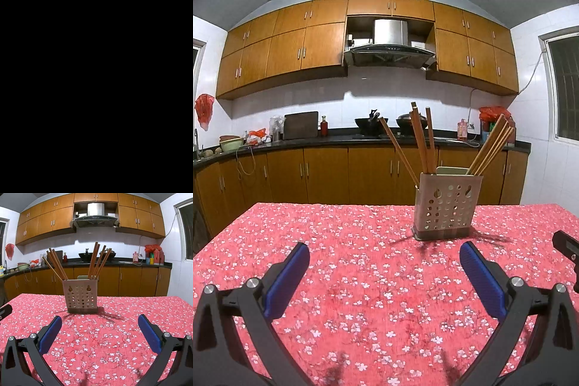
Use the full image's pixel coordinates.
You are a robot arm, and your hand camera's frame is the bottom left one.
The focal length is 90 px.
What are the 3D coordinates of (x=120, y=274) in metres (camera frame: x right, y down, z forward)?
(0.402, -0.248, 1.474)

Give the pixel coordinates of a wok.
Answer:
[85, 254]

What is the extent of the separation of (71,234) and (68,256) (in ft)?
1.753

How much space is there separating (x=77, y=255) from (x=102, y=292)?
1.011 metres

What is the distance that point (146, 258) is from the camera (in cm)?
174.9

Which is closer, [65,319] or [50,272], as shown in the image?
[65,319]

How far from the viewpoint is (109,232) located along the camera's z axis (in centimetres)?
174.2

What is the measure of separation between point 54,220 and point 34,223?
554 mm

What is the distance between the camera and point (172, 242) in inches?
47.23

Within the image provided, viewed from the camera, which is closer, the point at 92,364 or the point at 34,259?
the point at 92,364

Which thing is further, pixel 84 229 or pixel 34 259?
pixel 34 259

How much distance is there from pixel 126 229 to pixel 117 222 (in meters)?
0.243

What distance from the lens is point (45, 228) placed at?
1.363 meters

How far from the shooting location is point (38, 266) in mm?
1769

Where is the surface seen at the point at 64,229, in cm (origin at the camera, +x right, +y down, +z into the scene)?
(-64.4, -117.7, 144.9)

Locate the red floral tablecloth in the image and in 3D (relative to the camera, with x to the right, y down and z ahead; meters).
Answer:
[115,341], at (0.052, 0.147, 0.225)

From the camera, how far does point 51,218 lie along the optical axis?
128.9 cm

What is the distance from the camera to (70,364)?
0.153 meters

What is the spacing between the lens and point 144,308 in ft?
1.271
